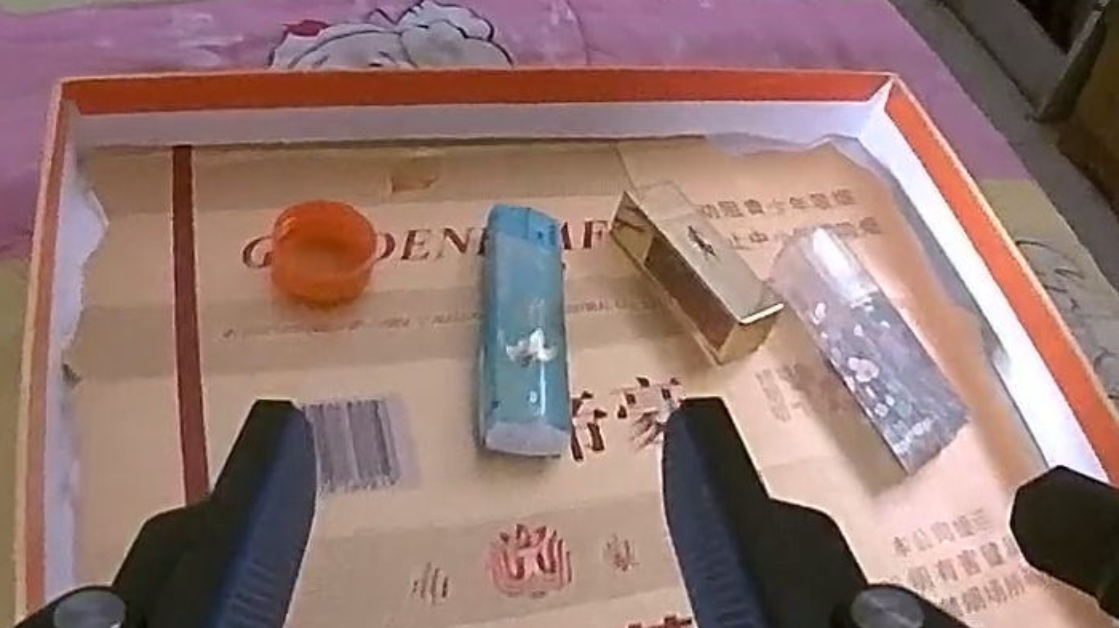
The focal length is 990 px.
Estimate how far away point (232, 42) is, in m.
0.349
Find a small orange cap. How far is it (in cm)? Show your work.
Position in the image: (325, 240)
Endpoints: (272, 253), (376, 253)
Apparent size = 376 − 272 = 104 px
Physical size ≈ 3.0 cm
Distance = focal length × physical size / apparent size = 990 × 3.0 / 104 = 28.6 cm
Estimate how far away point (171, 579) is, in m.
0.083
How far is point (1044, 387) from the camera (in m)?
0.279
